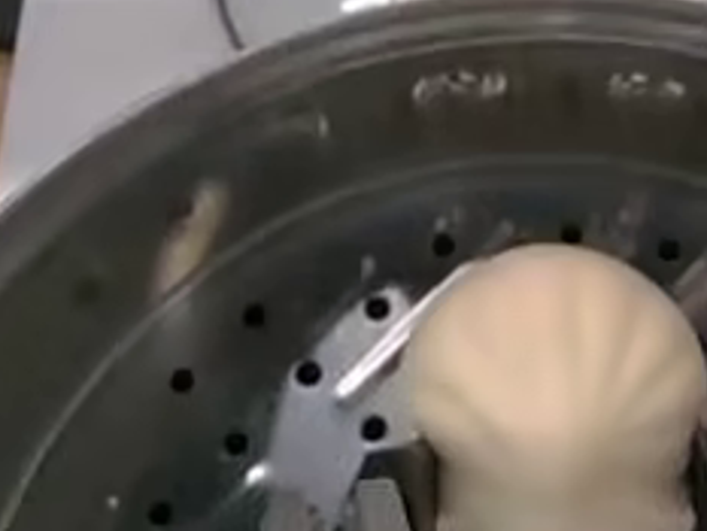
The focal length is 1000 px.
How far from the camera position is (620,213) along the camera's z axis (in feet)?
0.86

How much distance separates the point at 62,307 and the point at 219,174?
0.04m

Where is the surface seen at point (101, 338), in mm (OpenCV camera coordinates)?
(-59, 17, 255)

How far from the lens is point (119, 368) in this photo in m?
0.26

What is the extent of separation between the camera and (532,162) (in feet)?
0.85

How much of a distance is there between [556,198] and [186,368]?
0.350 ft

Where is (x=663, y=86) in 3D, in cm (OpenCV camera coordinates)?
(7.3, -4.2, 22.7)

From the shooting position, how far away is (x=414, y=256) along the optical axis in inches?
10.62

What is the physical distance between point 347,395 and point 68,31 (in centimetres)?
29.8

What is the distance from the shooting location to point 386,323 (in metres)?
0.27

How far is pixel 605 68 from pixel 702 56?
23 millimetres

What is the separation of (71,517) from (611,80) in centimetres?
16.9

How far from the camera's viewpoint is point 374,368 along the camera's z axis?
0.869ft

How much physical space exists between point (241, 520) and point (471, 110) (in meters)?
0.12

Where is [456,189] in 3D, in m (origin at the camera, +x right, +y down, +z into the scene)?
(0.028, -0.020, 0.264)

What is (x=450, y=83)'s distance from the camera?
0.24 meters

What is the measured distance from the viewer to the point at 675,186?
255mm

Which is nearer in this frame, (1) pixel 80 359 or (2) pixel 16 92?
(1) pixel 80 359

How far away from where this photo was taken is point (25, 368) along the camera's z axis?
236 mm
